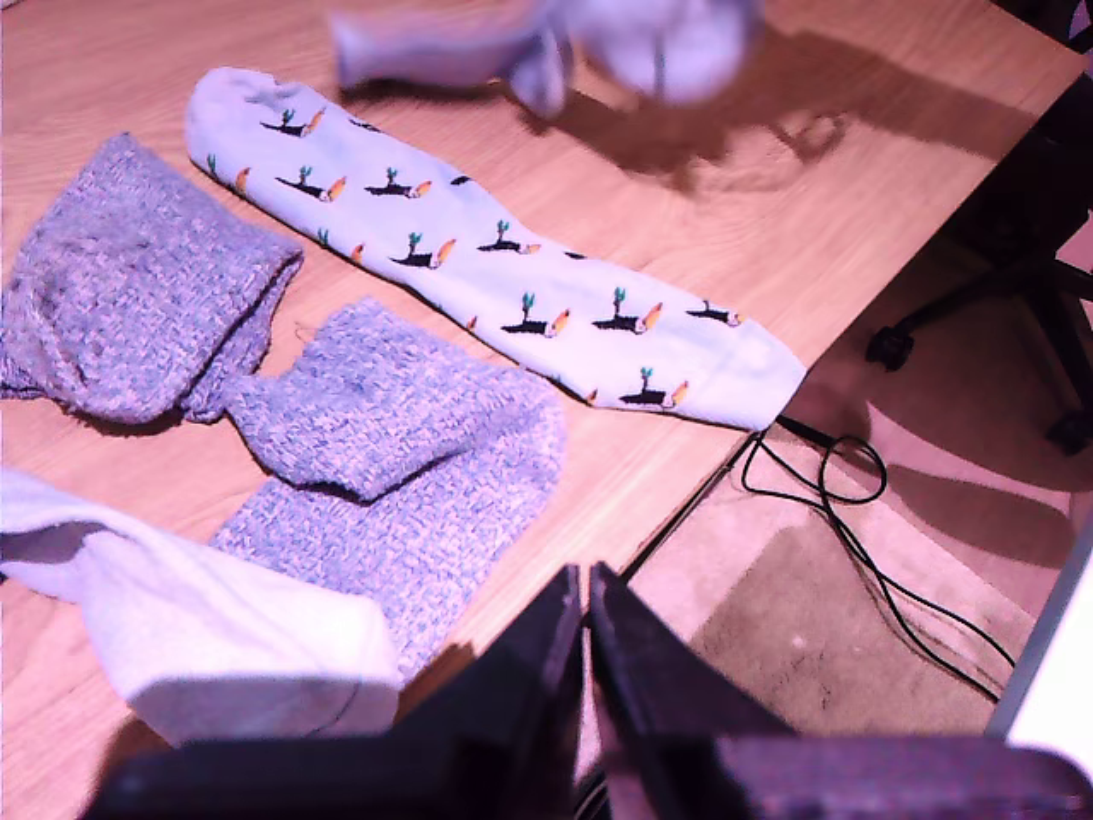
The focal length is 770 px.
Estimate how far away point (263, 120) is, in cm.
36.1
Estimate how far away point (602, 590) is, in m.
0.12
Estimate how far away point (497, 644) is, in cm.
10.1
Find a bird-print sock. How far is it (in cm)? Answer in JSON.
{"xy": [608, 332], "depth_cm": 34.1}
